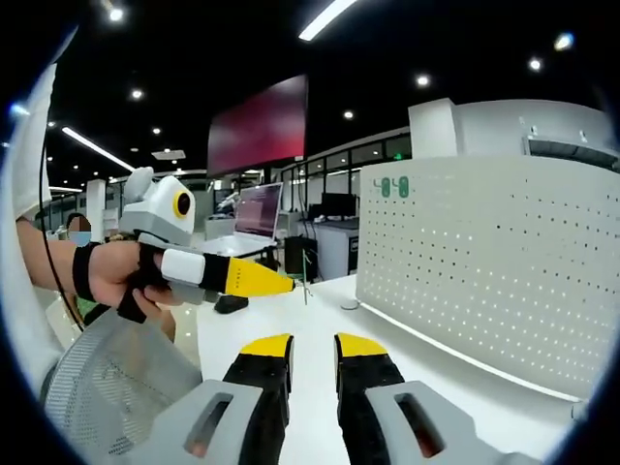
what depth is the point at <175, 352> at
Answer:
9.4 in
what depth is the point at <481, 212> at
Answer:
9.8 in
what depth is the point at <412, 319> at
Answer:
15.3 in
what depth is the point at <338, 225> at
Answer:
106.3 in
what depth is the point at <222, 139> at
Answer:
32.1 in
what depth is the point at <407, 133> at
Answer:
124.2 in
